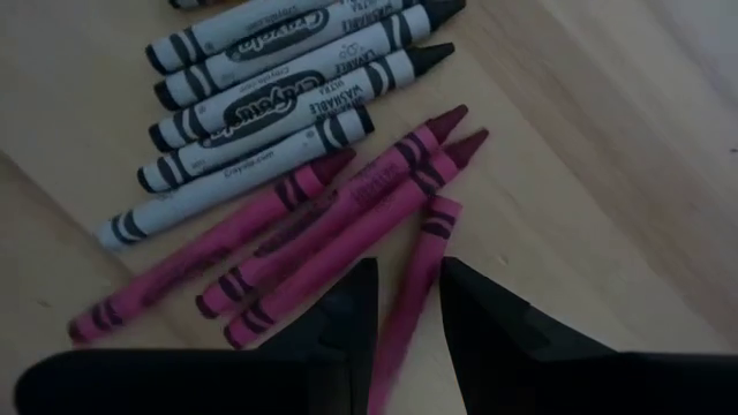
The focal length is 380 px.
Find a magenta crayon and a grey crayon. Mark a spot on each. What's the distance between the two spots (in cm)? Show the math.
Magenta crayon: pixel (270, 309), depth ~ 10.0 cm
Grey crayon: pixel (341, 130), depth ~ 9.6 cm
Offset in the image plane ~ 5.1 cm
Depth offset = 10.0 - 9.6 = 0.4 cm
Distance = sqrt(offset in the image plane**2 + depth offset**2) = sqrt(5.1**2 + 0.4**2) = 5.1 cm
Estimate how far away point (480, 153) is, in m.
0.10
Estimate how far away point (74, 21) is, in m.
0.10
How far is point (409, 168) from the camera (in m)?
0.10
